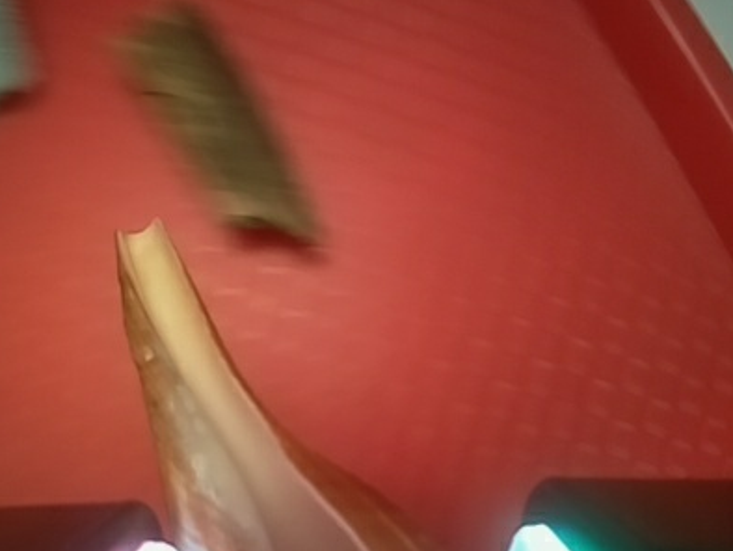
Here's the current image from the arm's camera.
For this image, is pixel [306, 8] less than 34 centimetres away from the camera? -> yes
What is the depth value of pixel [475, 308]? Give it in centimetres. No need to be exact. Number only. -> 16
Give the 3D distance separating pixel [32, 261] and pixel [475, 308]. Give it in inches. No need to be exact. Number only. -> 4
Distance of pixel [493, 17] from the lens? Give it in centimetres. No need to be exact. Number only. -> 18
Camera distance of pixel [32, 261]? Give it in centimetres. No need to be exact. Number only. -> 14
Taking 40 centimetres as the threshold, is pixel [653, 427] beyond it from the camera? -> no
